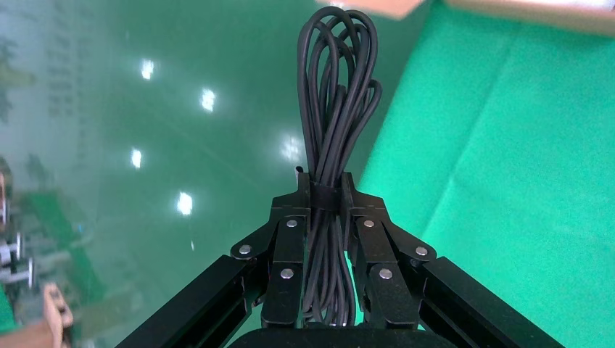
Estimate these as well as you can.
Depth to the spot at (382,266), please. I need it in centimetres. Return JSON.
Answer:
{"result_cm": 9.6}
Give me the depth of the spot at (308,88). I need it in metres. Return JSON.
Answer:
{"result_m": 0.150}
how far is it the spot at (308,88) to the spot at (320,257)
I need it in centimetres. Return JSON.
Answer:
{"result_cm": 8.3}
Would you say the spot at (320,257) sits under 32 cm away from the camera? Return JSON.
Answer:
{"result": true}
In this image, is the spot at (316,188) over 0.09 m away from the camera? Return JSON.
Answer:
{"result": true}
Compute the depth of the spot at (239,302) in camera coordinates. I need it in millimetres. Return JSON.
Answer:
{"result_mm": 98}
